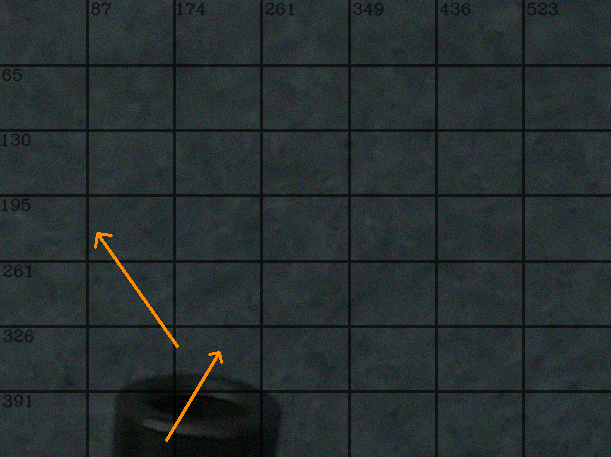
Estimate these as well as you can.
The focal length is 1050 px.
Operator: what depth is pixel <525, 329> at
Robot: 6.1in
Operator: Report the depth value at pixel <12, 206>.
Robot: 6.2in
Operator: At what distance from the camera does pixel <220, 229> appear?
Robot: 6.2in
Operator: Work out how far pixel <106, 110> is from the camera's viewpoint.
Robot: 6.3in
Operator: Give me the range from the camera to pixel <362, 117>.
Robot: 6.3in
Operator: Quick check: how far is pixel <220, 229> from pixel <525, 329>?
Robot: 1.9in
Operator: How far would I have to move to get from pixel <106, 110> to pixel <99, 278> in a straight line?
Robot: 1.0in
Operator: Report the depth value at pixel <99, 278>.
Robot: 6.1in
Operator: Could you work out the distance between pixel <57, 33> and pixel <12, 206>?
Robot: 1.1in
